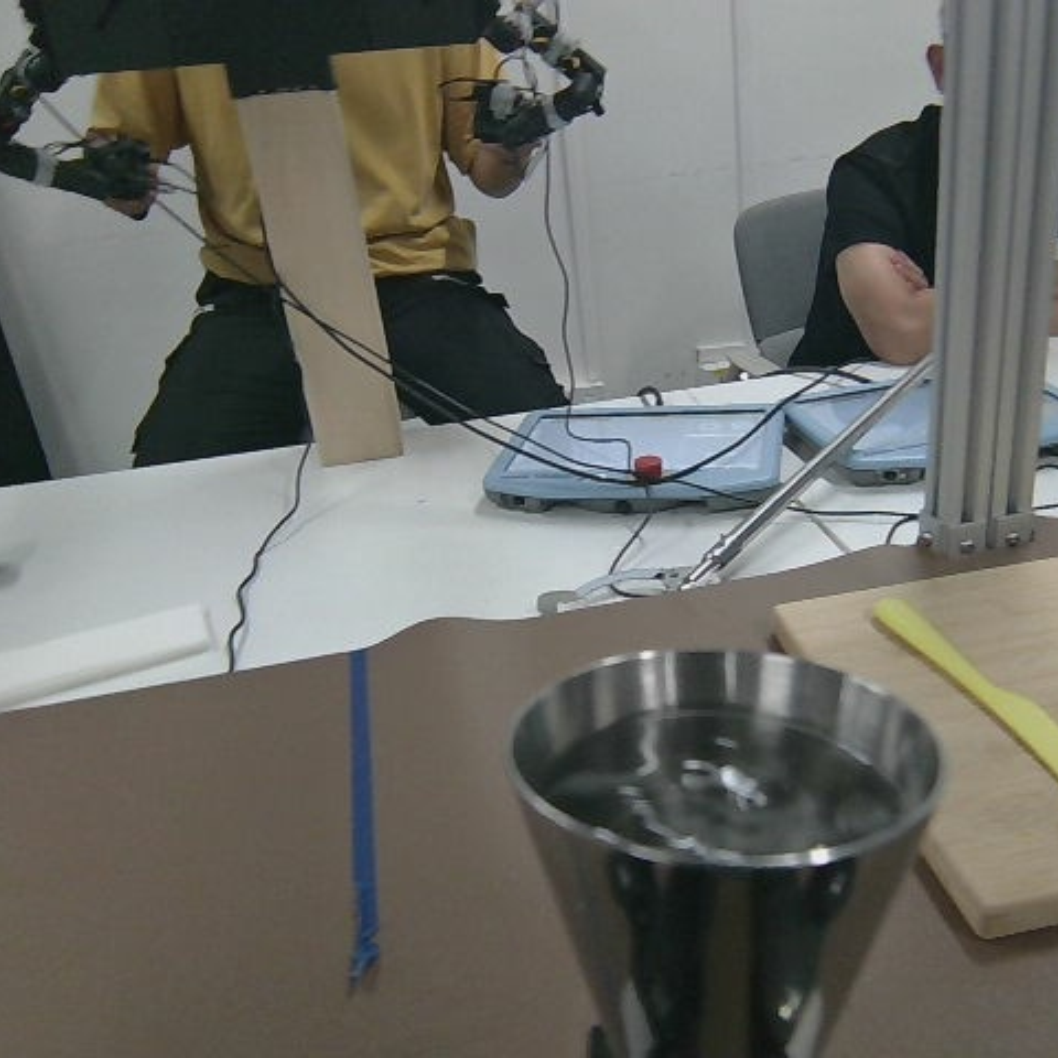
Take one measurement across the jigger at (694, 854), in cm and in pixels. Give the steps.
Real span: about 7.0 cm
Opposite edges: (538, 854), (913, 854)
Span in the image = 913 - 538 = 375 px
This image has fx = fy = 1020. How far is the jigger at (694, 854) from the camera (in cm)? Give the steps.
Depth = focal length * real span / span in the image = 1020 * 7.0 / 375 = 19.0 cm
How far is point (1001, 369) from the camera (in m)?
0.602
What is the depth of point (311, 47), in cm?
99.6
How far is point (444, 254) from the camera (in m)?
1.535
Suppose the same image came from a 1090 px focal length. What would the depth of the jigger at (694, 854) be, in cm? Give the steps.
Depth = focal length * real span / span in the image = 1090 * 7.0 / 375 = 20.3 cm
